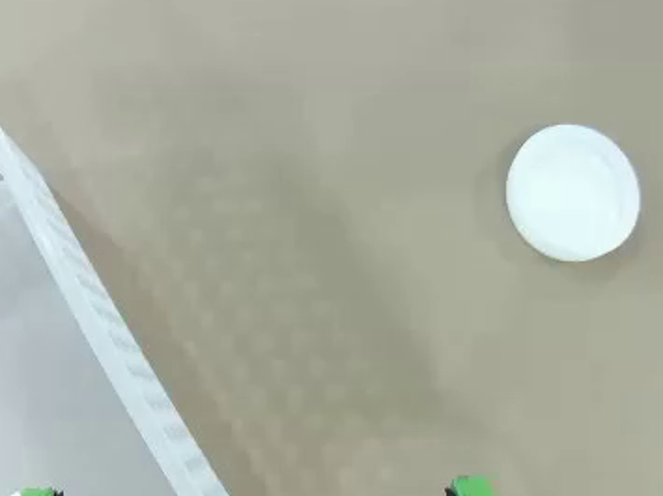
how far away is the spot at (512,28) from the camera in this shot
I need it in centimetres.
28.0
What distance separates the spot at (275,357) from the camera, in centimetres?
24.9
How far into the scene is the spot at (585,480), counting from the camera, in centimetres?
24.0
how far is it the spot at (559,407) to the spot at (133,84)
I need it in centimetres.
21.6
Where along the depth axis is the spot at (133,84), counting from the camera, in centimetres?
27.3
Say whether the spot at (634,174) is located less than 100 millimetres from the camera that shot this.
No
